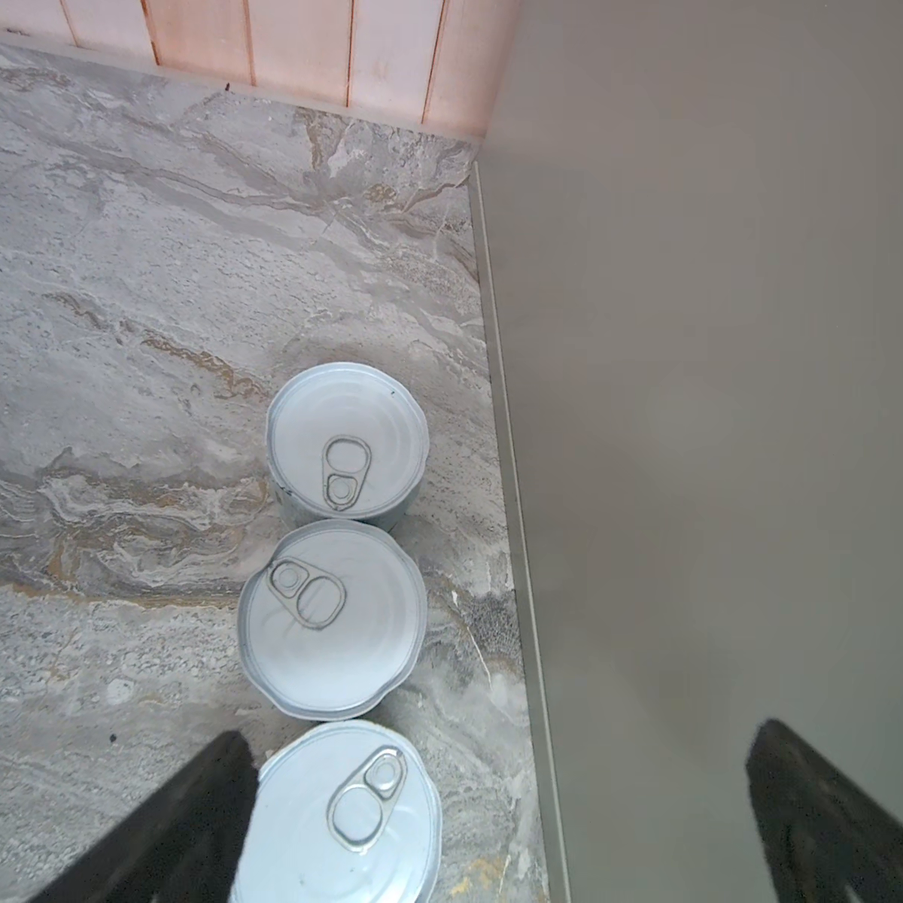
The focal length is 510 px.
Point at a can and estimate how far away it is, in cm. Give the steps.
Pixel: (346, 418)
Edges: (267, 437), (428, 450)
Span in pixels = sqrt((428 - 267)^2 + (450 - 437)^2) = 162 px
Actual span: about 7.2 cm
Distance = focal length * actual span / span in pixels = 510 * 7.2 / 162 = 22.7 cm
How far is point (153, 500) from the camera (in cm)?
25.7
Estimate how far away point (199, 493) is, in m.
0.265
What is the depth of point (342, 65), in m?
0.401
